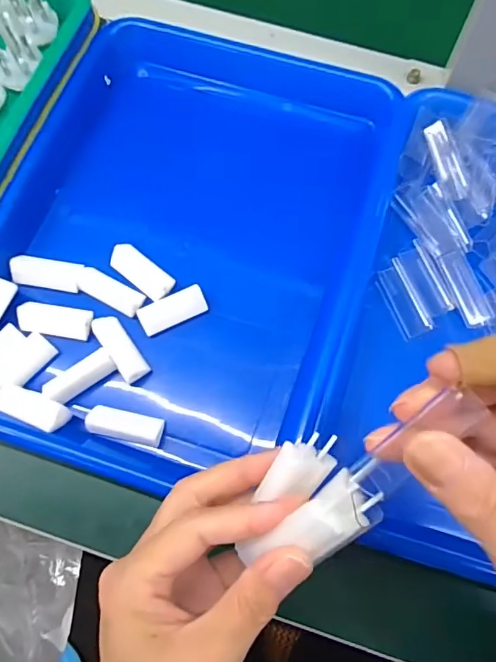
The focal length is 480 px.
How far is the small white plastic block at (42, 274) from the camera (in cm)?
33.2
